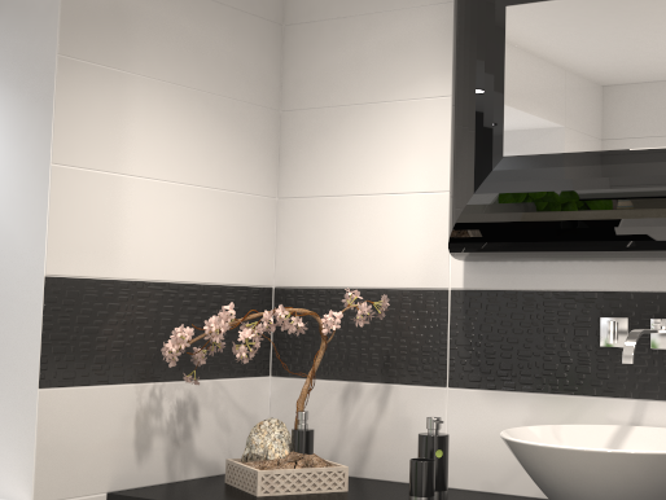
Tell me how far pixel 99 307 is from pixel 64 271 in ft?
0.50

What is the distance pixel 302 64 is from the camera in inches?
143

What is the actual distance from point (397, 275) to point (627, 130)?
0.93 m

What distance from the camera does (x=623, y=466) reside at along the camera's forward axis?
2372 mm

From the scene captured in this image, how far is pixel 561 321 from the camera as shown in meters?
3.06

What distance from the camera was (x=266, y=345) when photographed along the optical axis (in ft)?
11.9

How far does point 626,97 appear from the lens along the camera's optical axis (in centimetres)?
271

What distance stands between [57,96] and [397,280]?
3.57 ft

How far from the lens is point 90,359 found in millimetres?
3049

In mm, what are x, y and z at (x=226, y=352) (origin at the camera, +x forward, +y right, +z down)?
(3472, -315, 305)

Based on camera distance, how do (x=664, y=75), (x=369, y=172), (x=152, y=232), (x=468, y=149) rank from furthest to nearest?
(x=369, y=172) > (x=152, y=232) > (x=468, y=149) > (x=664, y=75)

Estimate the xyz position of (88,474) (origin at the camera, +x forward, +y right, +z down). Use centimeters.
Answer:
(305, -62, 58)

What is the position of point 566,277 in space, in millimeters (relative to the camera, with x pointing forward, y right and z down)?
(3062, 631, 76)

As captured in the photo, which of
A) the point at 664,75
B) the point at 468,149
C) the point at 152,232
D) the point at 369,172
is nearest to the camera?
the point at 664,75

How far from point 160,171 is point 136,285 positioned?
0.33 m

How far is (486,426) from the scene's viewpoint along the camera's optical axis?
3180 mm

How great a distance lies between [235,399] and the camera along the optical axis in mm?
3505

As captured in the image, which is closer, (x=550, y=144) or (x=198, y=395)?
(x=550, y=144)

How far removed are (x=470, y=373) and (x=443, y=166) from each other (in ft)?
1.97

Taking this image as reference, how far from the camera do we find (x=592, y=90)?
2767mm

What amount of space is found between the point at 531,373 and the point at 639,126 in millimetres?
781

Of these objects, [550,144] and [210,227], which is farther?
[210,227]

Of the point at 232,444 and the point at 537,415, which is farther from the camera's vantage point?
the point at 232,444
